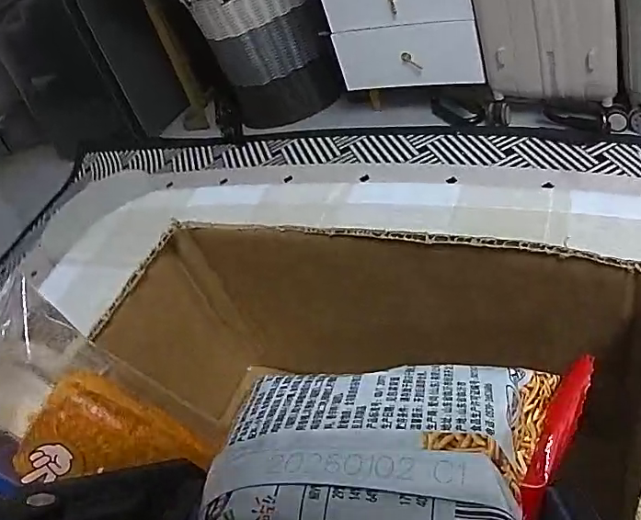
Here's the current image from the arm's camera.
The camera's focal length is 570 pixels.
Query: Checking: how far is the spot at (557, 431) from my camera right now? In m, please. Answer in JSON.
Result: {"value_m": 0.099}
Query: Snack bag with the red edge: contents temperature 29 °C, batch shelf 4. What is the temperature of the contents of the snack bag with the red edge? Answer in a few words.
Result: 29 °C
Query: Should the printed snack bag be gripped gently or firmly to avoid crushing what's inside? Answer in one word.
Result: Gently
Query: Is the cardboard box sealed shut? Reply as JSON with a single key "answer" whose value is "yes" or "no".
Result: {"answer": "no"}
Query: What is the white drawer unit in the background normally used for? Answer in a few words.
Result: Storing household items
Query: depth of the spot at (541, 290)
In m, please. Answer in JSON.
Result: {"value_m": 0.170}
